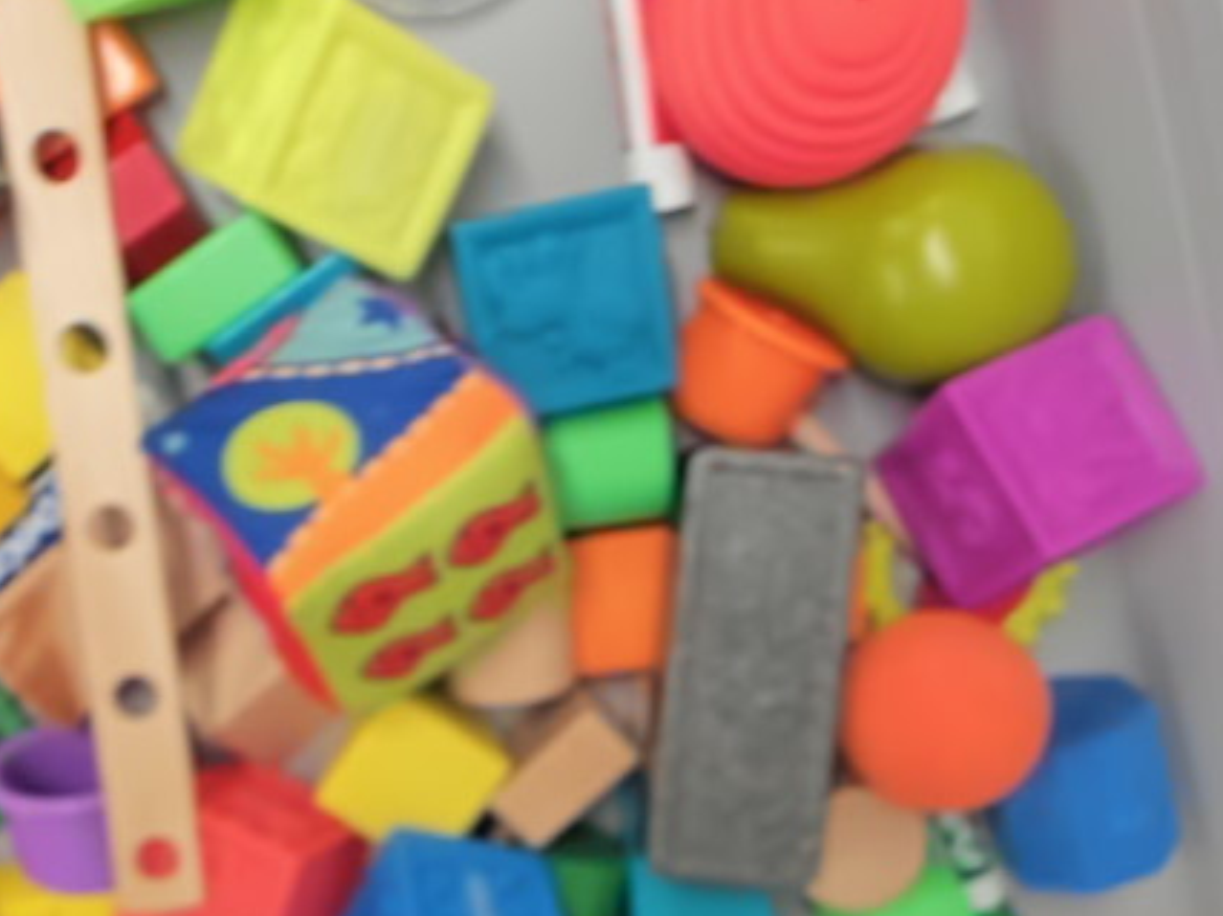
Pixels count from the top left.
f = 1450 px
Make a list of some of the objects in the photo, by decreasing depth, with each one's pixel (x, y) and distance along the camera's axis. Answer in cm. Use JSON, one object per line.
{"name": "gray rectangular block", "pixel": [742, 773], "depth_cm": 42.9}
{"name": "orange ball", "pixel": [943, 710], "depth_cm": 41.7}
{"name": "red cube", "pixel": [156, 219], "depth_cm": 40.5}
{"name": "magenta cube", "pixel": [1029, 460], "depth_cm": 39.5}
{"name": "green toy pear", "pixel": [925, 268], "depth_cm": 39.3}
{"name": "colorful fabric fish cube", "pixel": [386, 503], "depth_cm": 35.4}

